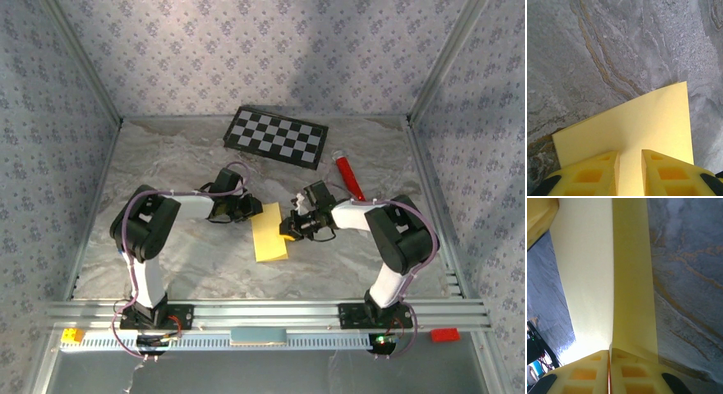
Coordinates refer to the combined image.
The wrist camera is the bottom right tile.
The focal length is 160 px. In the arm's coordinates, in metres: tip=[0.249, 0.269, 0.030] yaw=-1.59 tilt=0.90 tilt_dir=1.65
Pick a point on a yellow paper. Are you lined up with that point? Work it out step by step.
Yellow paper: pixel (593, 279)
Where the gripper would land, going straight down: (626, 344)
Gap right in the picture ~ -0.032 m
Gap up in the picture ~ 0.034 m
Picture right, in the arm's axes = (cos(yaw), sin(yaw)) = (cos(-1.59), sin(-1.59)) = (-0.019, -1.000)
Picture up, in the arm's axes = (-sin(yaw), cos(yaw)) = (1.000, -0.019)
Move = gap right * picture right + gap up * picture up = -0.032 * (-0.019, -1.000) + 0.034 * (1.000, -0.019) = (0.035, 0.031) m
New position = tip + move = (0.249, 0.269) + (0.035, 0.031) = (0.284, 0.300) m
Distance to move = sqrt(0.035**2 + 0.031**2) = 0.047 m
Lined up (within 0.02 m)? 0.047 >= 0.02, so no
